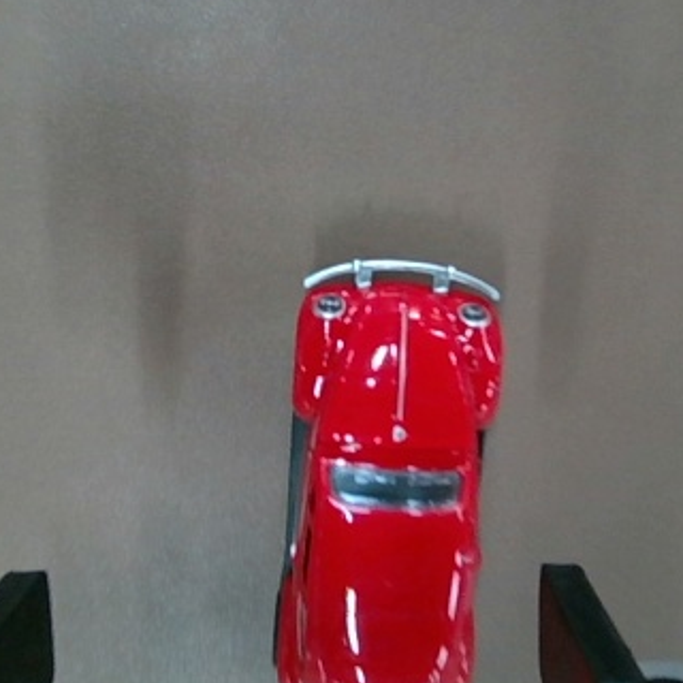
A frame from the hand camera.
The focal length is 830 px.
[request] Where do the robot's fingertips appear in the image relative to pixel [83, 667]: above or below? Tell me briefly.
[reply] In the image, the robot's fingertips are above pixel [83, 667].
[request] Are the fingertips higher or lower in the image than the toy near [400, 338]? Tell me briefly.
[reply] The fingertips are lower in the image.
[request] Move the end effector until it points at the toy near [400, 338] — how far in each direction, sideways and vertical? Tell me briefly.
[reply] About 0.020 m to the right and 0.048 m up.
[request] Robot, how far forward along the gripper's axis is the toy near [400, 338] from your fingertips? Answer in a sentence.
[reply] That'd be 0.007 m.
